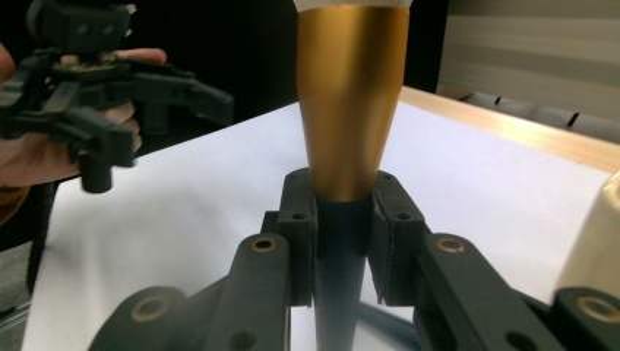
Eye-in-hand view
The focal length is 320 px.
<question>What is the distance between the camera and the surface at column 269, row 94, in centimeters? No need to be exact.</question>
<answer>About 113 centimeters.</answer>
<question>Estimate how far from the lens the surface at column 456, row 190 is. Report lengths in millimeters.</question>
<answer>About 310 millimeters.</answer>
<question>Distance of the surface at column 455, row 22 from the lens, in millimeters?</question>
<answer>About 1424 millimeters.</answer>
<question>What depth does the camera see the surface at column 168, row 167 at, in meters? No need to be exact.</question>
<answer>About 0.44 meters.</answer>
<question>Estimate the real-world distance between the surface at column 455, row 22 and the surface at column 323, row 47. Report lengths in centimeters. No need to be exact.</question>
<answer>About 165 centimeters.</answer>
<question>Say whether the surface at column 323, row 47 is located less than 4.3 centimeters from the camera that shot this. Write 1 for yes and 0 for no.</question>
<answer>0</answer>
